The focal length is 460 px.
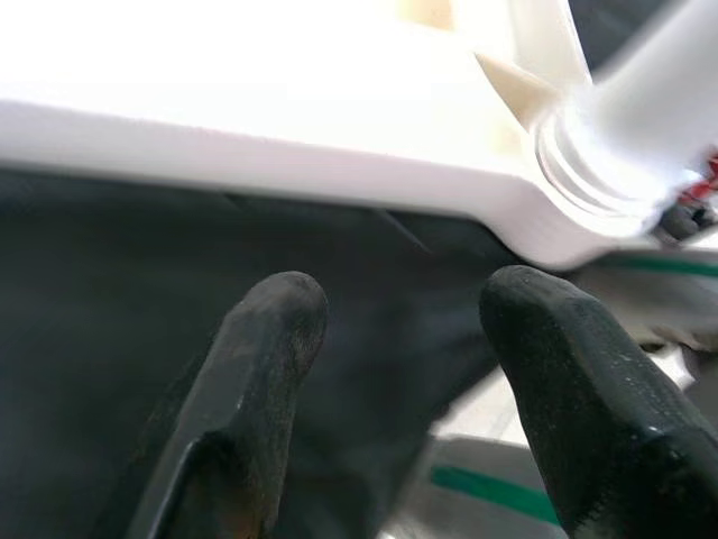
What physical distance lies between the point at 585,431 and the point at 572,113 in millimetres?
112

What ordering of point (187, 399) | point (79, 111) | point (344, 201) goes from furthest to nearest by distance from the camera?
point (344, 201) > point (79, 111) > point (187, 399)

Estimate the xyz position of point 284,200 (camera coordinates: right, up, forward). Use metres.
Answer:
(-0.022, 0.019, 0.130)

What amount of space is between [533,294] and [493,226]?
78 mm

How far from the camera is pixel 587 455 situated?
6.1cm

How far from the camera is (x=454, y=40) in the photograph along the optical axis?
156mm

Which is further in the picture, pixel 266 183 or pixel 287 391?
pixel 266 183

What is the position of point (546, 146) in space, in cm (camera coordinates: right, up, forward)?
(5.7, 3.7, 14.0)

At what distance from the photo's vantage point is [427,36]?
15.3 cm

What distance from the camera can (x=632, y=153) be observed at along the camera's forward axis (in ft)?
0.446

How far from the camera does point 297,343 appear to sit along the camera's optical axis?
8.1cm

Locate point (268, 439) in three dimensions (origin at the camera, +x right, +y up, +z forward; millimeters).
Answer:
(-13, -25, 65)

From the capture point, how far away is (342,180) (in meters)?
0.127

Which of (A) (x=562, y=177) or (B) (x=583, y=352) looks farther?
(A) (x=562, y=177)

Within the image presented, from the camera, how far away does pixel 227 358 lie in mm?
63

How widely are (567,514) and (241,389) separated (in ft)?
0.169

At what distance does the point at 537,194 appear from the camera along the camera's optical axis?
137 mm

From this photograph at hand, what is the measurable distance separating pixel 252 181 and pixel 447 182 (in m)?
0.056

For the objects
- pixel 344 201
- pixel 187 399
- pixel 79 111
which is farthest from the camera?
pixel 344 201

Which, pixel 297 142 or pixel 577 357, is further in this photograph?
pixel 297 142

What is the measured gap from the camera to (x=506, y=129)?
141 millimetres

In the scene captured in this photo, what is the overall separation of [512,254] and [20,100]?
0.143 metres

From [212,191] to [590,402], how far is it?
103 millimetres
